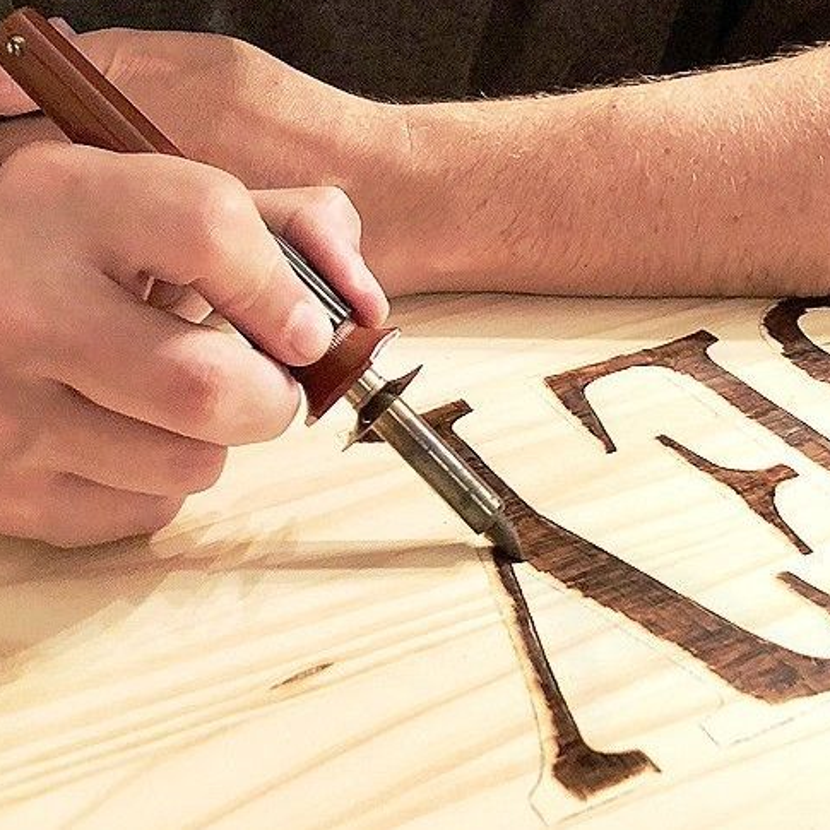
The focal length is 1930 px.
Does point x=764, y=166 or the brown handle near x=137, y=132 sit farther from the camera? Point x=764, y=166
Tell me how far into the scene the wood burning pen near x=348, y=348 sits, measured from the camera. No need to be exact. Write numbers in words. Forty-four centimetres
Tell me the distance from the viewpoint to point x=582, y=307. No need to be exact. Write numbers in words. Fifty-seven centimetres
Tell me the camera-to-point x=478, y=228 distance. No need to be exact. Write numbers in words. Fifty-six centimetres
